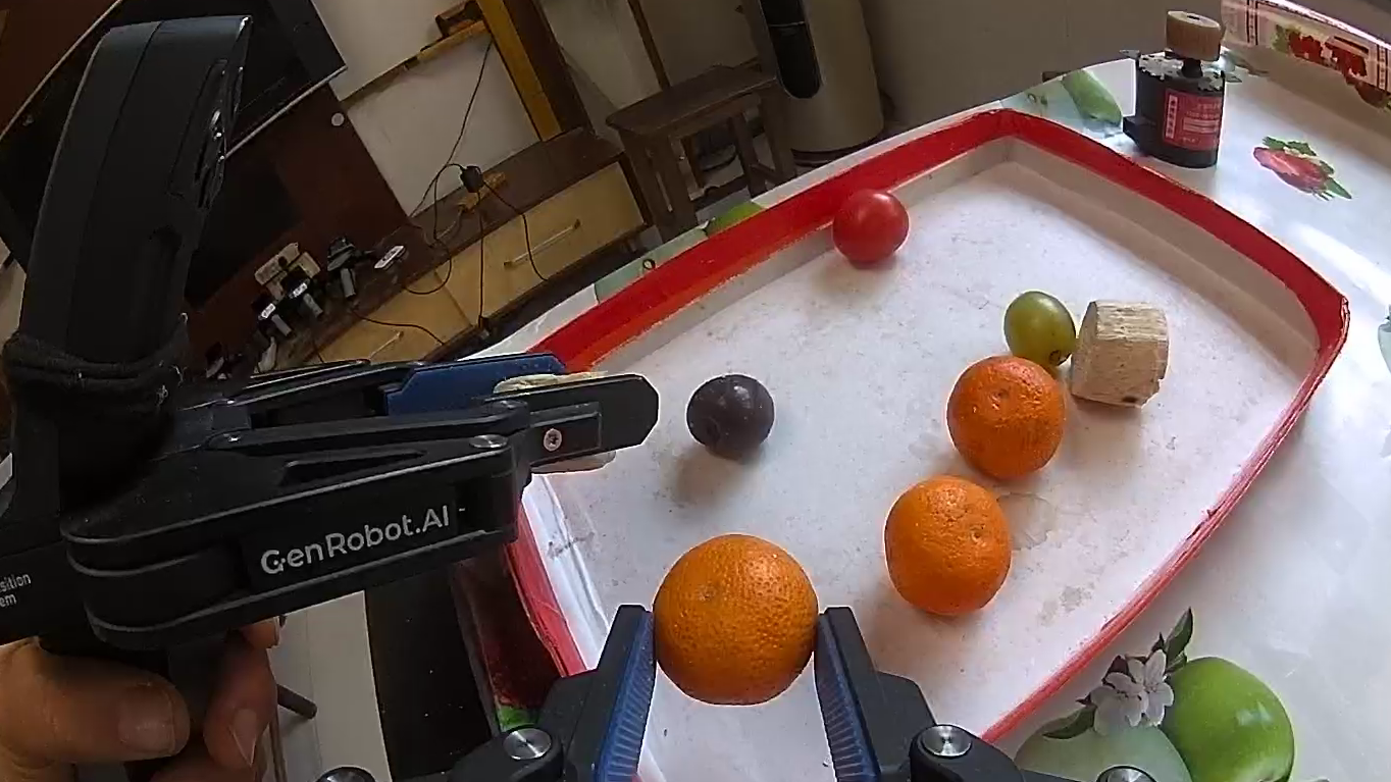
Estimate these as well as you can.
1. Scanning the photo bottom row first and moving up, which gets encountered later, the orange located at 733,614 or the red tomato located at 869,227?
the red tomato
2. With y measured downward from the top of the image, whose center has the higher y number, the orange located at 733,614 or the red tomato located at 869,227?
the orange
